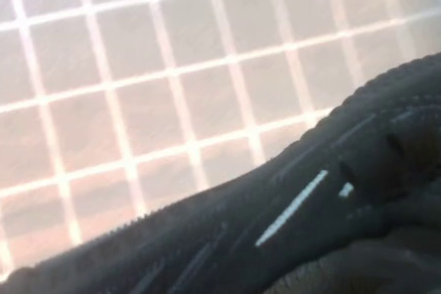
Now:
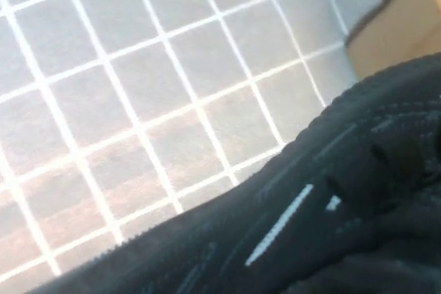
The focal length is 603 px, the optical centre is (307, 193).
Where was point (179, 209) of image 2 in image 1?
hidden
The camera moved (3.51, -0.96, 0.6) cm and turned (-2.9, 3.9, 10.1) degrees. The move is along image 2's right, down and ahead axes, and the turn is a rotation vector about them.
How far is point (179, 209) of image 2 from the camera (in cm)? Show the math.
In image 1: hidden, so can't triangulate
Estimated depth ≈ 38.2 cm
